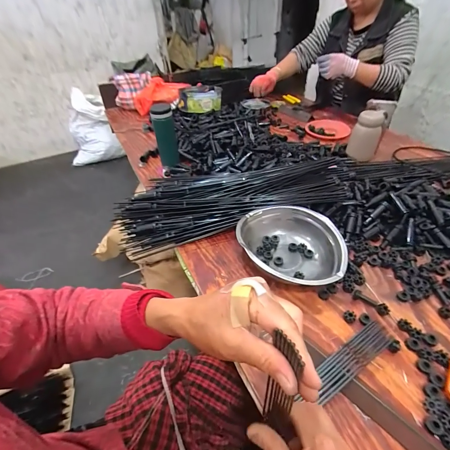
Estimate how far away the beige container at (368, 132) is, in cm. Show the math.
Edge pixels: (379, 110), (359, 161)
Physical size ≈ 16.7 cm
Size in the image = √((379 − 359)² + (161 − 110)²) = 55 px
Focal length ≈ 260 px
Distance = focal length × physical size / size in the image = 260 × 16.7 / 55 = 78.9 cm
